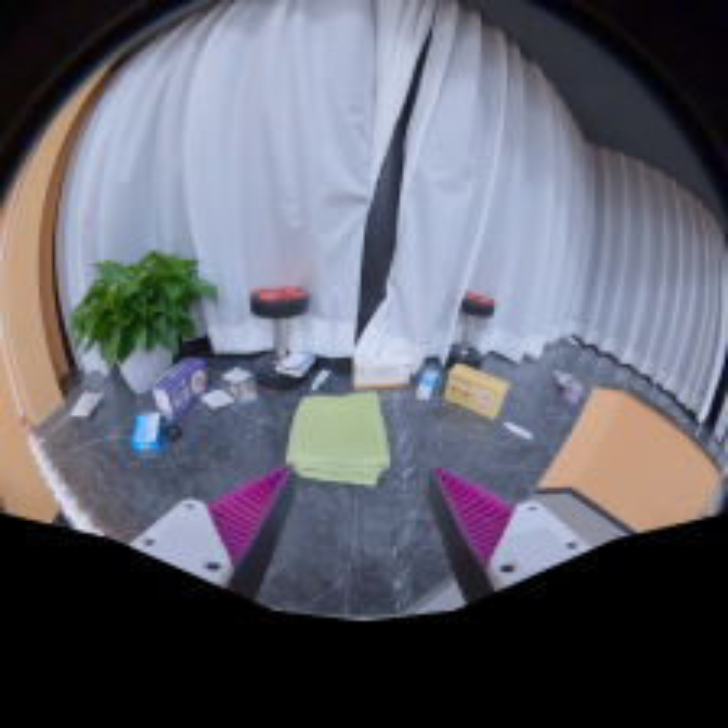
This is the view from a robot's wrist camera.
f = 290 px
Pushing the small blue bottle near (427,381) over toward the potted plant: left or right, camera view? Left.
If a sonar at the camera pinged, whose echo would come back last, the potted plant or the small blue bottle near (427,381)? The small blue bottle.
